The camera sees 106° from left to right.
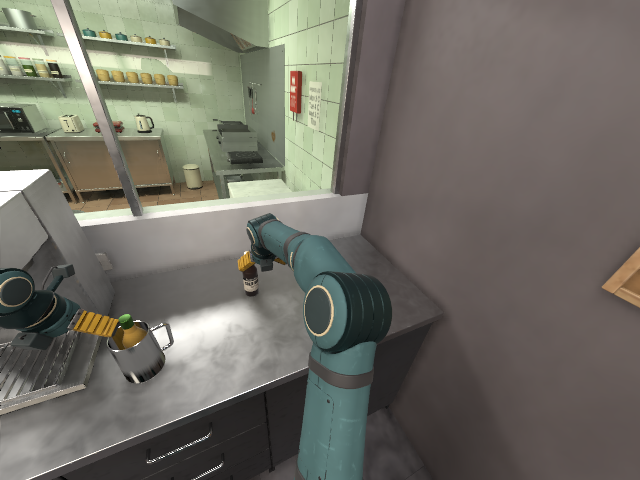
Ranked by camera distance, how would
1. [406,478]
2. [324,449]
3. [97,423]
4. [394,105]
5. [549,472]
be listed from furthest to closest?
[406,478] > [394,105] > [549,472] > [97,423] > [324,449]

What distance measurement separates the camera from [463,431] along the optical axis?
41.01 inches

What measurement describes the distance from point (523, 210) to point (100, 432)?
1.264 meters

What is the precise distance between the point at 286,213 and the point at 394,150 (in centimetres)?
59.1

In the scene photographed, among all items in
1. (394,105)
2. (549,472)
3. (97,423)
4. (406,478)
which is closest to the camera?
(97,423)

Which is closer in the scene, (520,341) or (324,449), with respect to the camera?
(324,449)

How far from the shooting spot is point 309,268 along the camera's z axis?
13.98 inches

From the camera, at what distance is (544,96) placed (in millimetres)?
619

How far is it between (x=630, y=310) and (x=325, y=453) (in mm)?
749

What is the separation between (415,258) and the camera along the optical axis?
1.124 m

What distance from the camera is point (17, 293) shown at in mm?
362

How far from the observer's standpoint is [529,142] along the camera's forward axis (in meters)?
0.664

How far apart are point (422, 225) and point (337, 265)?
0.833 metres

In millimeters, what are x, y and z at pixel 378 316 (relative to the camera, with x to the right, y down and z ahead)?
(71, 93, 295)

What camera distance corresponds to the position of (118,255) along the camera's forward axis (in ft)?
3.242

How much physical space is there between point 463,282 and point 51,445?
1266 millimetres

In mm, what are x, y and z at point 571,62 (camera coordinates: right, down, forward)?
(584, -412, 566)

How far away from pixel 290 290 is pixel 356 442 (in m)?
0.785

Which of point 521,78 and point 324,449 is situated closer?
point 324,449

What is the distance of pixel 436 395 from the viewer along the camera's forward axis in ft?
3.779

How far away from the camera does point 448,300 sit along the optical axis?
3.268 feet

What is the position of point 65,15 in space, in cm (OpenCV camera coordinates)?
(-67.5, -59.6, 64.7)
